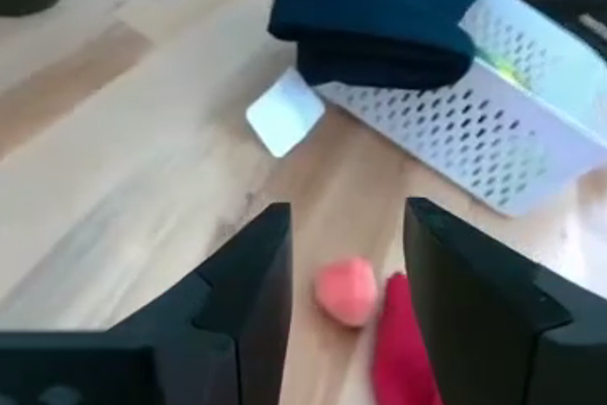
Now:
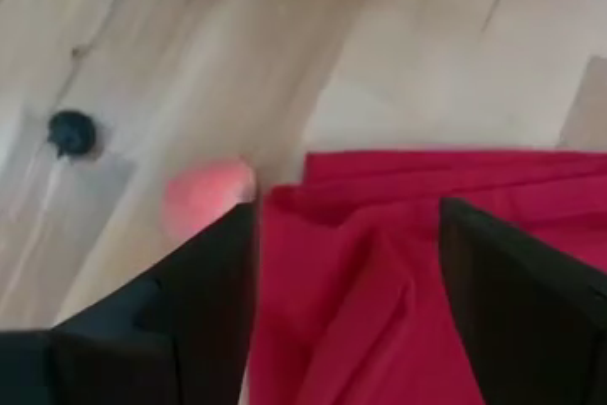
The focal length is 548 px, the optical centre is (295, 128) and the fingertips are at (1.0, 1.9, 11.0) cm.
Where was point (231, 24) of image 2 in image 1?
[334, 199]
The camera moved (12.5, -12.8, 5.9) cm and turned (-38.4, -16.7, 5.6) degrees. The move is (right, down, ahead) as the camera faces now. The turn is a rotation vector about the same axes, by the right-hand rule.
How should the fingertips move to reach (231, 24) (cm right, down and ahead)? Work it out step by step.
Match in image 1: (334, 199)
Lens distortion: small
With the camera's turn undone = (334, 199) rotated by (38.4, 16.7, -5.6) degrees = (518, -230)
Disparity in x = 518 - 231 = 287 px
Pixels from centre = 518 - 295 = 223 px
Depth = (focal length * move right - pixels from centre * move ahead) / disparity = (548 * 12.5 - 223 * 5.9) / 287 = (6850 - 1315.7) / 287 = 5534.3 / 287 = 19.3 cm
Right of the camera = (x - centre x) * depth / focal length = (231 - 295) * 19.3 / 548 = -2.3 cm
Down from the camera = (y - centre y) * depth / focal length = (24 - 128) * 19.3 / 548 = -3.7 cm
Offset = (right, down, depth) - fingertips = (-2.3, -3.7, 19.3) - (1.0, 1.9, 11.0) = (-3.3, -5.6, 8.3) cm
Would the fingertips close on that exact spot? no
